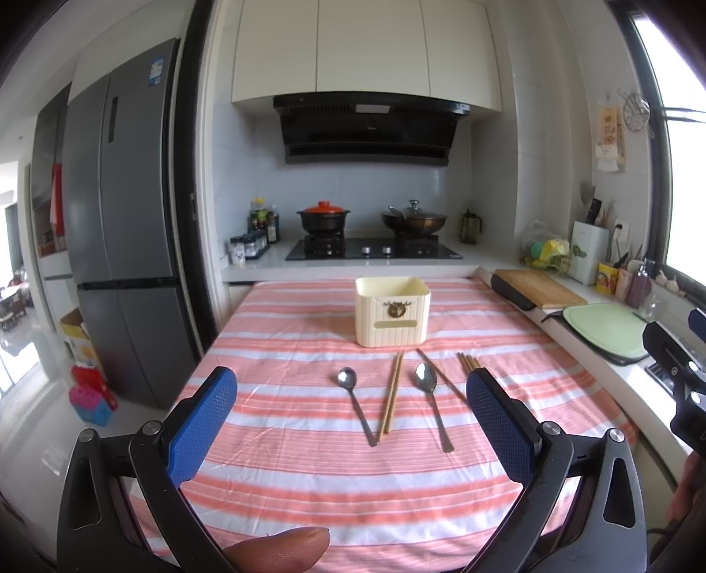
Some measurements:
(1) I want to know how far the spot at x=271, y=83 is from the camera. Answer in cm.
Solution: Close to 88.9 centimetres.
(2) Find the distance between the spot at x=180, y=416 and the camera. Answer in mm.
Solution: About 71 millimetres from the camera.
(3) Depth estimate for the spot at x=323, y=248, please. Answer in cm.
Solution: I'd estimate 120.4 centimetres.
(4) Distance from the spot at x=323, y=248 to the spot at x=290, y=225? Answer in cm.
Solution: About 41.3 centimetres.
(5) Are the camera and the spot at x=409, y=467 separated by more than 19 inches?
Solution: No.
